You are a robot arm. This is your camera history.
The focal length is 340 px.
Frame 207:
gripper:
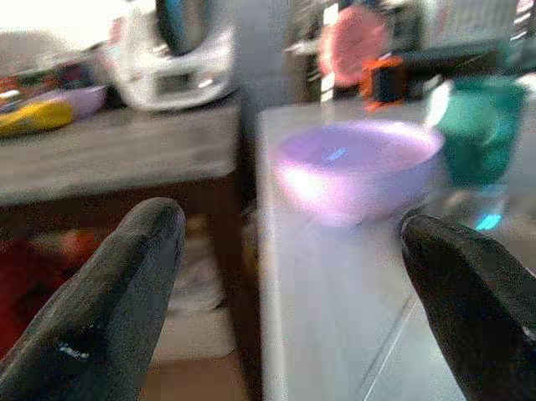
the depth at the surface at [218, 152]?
53.6 centimetres
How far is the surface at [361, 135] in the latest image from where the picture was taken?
36.2 centimetres
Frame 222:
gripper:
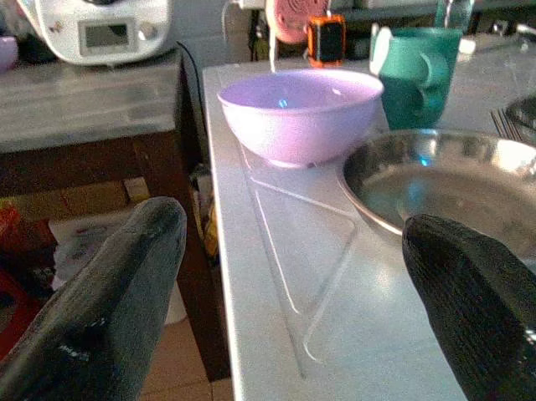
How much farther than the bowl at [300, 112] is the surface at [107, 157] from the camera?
22.6 centimetres
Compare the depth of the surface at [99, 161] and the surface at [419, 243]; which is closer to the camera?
The surface at [419, 243]
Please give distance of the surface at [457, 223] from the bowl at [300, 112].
17.1 centimetres
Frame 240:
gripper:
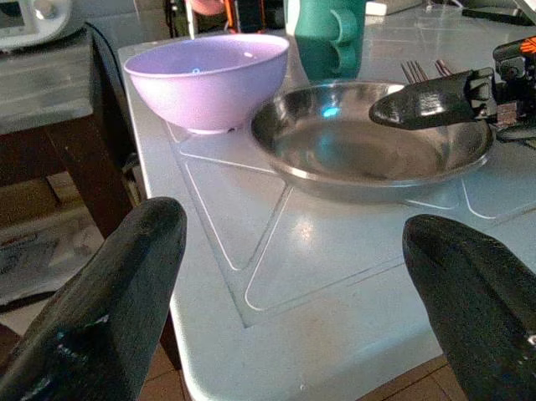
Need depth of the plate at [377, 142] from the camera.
26.3 centimetres
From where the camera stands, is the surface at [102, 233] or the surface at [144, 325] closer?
The surface at [144, 325]
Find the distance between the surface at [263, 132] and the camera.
25.8 centimetres
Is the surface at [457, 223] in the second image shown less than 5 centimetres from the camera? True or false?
False
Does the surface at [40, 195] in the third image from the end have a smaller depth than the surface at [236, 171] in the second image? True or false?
False
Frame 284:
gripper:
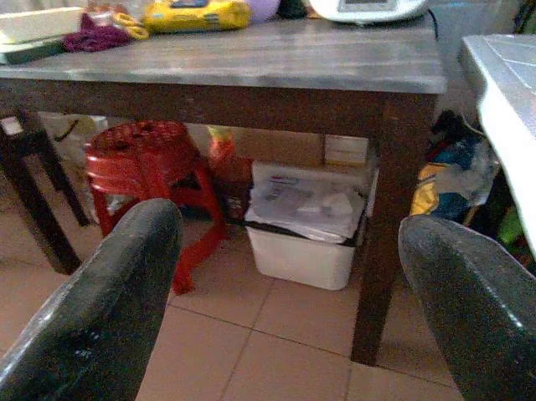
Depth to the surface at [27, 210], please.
100.3 centimetres
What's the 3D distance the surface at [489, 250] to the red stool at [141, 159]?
88.9 centimetres
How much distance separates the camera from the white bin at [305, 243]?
92.6 centimetres
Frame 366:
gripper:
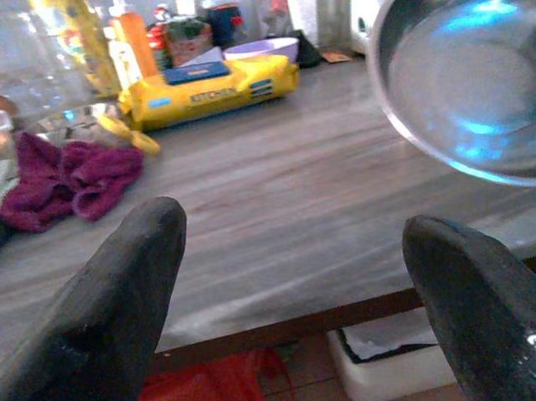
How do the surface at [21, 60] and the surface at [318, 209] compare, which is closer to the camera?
The surface at [318, 209]
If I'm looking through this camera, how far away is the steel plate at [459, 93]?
21.9 centimetres
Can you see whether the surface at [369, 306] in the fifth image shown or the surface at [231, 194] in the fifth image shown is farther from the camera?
The surface at [231, 194] in the fifth image shown
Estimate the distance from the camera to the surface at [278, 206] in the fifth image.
26.8 centimetres
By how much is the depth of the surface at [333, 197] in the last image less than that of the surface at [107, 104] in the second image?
25.6 centimetres
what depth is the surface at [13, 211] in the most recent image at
28.0 centimetres
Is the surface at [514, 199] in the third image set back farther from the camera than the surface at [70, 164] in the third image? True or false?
False
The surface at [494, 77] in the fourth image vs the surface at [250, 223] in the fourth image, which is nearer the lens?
The surface at [494, 77] in the fourth image
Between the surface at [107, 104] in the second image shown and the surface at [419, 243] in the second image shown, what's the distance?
54.6 centimetres
